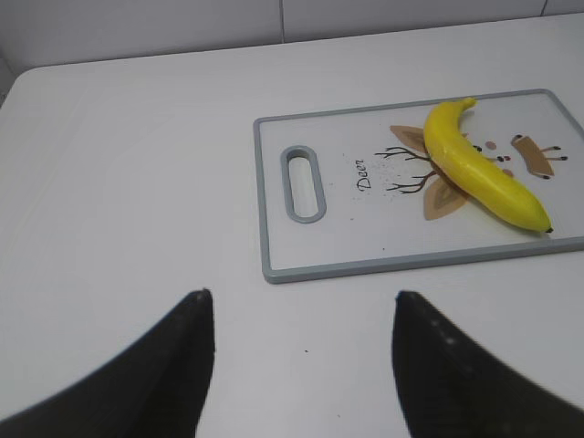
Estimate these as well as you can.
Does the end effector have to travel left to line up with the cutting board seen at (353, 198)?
no

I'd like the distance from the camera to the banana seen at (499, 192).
16.0 in

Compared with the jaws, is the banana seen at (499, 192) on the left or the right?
right

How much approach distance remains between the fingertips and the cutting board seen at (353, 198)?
12.7 in

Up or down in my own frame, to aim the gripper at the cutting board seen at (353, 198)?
down

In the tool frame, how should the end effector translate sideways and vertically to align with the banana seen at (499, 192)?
right 7.1 in / down 2.3 in

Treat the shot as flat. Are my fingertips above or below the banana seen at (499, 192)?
below

